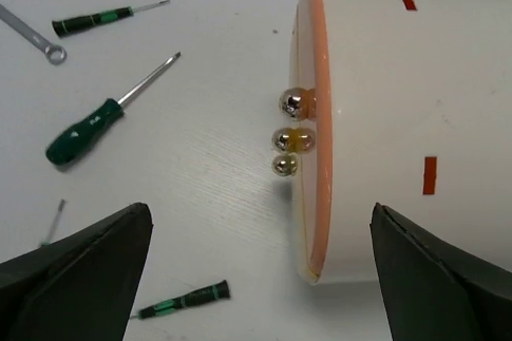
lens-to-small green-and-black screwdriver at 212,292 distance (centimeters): 43.1
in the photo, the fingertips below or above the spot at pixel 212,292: above
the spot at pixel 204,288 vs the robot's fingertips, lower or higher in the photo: lower
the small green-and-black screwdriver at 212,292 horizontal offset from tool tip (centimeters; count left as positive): 6.2
